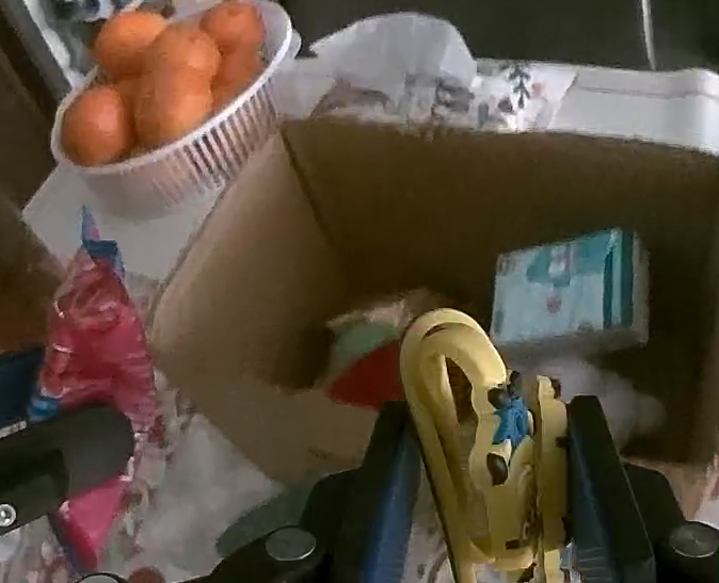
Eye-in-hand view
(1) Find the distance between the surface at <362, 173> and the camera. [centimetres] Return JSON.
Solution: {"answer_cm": 34.7}
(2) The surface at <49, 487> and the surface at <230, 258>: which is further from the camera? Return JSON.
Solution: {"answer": "surface at <230, 258>"}
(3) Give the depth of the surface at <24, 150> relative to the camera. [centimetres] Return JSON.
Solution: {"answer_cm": 200.6}
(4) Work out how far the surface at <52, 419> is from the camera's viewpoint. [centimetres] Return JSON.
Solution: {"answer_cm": 13.2}
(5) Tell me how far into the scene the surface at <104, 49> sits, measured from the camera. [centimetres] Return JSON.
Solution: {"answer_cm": 60.8}
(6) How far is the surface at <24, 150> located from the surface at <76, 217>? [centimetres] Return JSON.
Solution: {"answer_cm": 167.9}
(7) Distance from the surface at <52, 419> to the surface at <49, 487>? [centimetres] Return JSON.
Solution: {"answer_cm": 1.6}
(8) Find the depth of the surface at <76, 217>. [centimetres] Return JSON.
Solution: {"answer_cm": 62.4}
